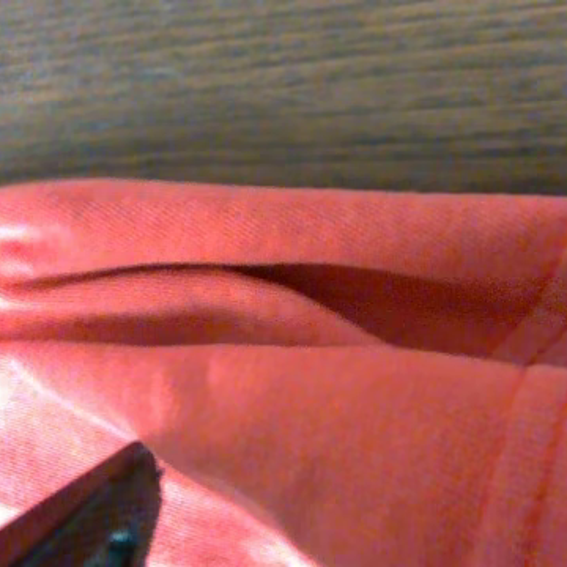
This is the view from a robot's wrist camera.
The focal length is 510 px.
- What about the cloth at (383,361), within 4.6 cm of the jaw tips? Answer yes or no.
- Yes
